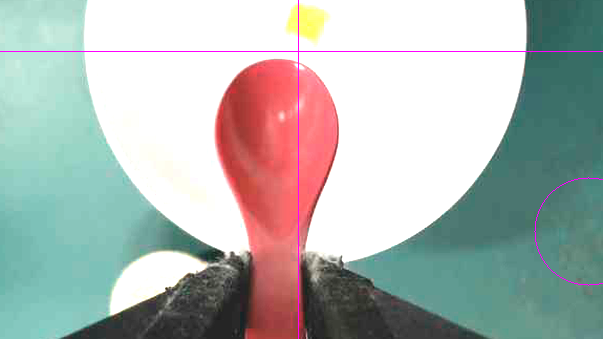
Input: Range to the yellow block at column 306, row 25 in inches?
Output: 10.3 inches
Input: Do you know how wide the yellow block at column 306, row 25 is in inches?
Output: 0.6 inches
